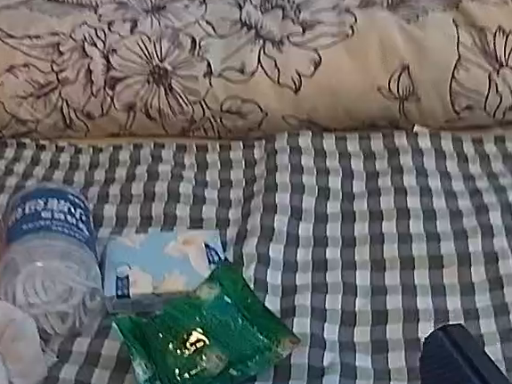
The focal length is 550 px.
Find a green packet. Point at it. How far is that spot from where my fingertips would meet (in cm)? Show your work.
Where the fingertips would meet: at (199, 316), depth ≈ 12.9 cm
Green packet: at (217, 336), depth ≈ 28.6 cm
Forward = object depth − fingertip depth = 28.6 − 12.9 = 15.7 cm
Right of the fingertips ≈ 1.1 cm
Down from the fingertips ≈ 5.6 cm
Total distance = √(forward² + right² + down²) = √(15.7² + 1.1² + 5.6²) = 16.7 cm
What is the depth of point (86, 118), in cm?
46.6
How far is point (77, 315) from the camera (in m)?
0.307
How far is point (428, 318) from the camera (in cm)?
29.0
